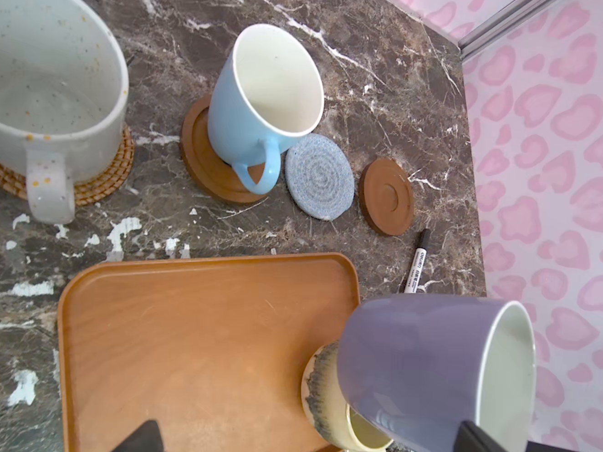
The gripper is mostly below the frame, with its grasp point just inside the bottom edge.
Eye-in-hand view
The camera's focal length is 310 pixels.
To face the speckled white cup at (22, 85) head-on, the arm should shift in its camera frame up.
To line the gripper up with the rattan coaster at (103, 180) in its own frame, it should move 17.2cm left and 2.9cm up.
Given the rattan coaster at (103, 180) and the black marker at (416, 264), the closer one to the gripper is the rattan coaster.
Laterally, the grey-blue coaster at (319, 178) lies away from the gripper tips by 1.6cm right.
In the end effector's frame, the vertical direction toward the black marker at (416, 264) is down.
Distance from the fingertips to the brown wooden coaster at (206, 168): 27.2cm.
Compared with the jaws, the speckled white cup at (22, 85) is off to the left.
